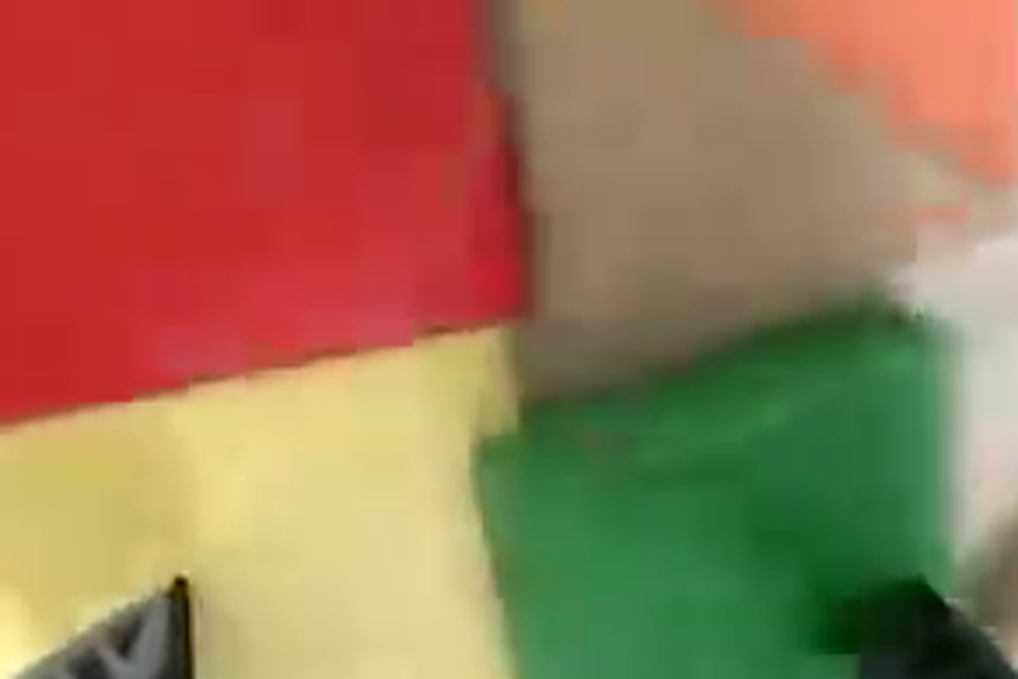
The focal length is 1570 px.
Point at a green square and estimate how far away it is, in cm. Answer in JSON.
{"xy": [694, 519], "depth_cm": 12.0}
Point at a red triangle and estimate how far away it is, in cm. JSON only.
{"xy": [134, 117], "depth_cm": 10.7}
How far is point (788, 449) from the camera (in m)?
0.117
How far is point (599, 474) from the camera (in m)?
0.118
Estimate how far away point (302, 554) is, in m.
0.126
